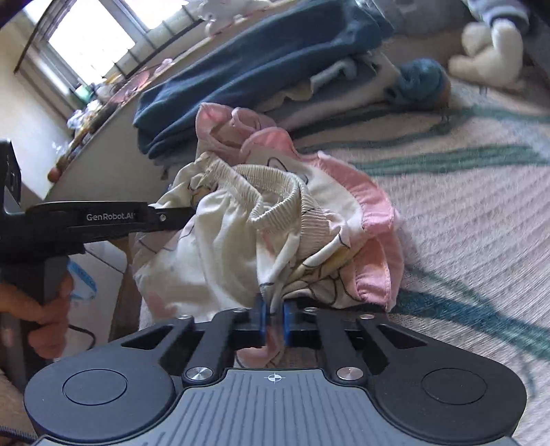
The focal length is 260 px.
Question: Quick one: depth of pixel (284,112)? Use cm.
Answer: 24.4 cm

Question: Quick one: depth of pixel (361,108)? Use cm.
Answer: 23.4 cm

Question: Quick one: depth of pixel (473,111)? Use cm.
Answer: 17.2 cm

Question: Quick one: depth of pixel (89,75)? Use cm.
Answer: 94.0 cm

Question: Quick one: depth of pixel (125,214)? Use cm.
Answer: 14.3 cm

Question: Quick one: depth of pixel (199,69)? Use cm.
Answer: 29.1 cm

